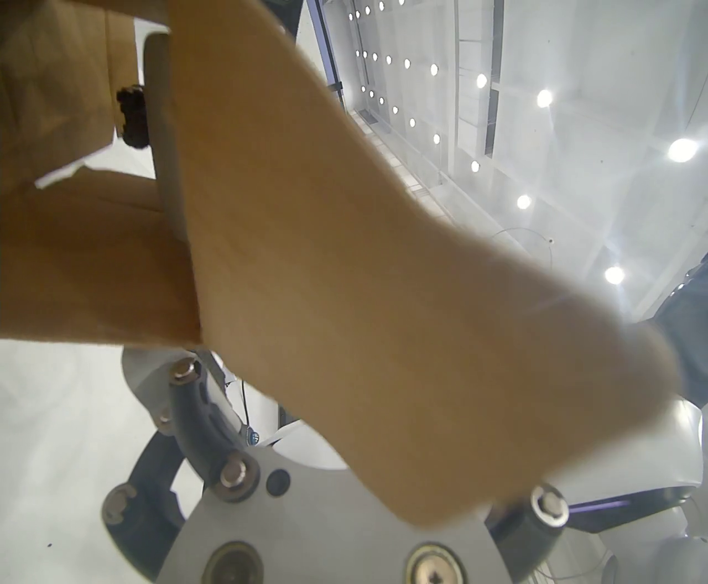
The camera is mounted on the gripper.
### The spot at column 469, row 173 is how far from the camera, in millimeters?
~5068 mm

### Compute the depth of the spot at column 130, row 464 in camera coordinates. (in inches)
~9.1 in

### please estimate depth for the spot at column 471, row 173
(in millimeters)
~5025 mm

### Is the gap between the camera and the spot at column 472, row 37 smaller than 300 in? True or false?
true

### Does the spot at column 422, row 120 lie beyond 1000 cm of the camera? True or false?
false

